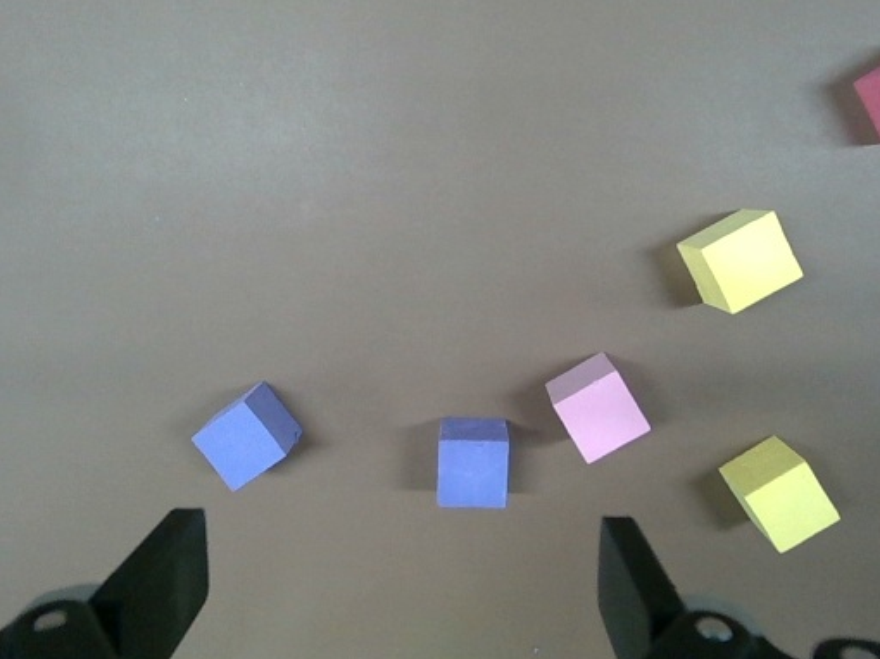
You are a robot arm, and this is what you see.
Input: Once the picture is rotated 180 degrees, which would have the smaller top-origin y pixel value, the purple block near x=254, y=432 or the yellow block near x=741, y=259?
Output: The purple block.
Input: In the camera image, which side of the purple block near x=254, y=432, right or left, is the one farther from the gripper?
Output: Left.
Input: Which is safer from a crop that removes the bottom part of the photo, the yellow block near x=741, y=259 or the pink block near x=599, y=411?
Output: The yellow block.
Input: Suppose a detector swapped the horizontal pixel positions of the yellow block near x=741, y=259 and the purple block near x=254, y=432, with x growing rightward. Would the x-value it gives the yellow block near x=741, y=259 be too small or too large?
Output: Too small.
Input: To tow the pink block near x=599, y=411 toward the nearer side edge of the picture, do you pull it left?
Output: No.
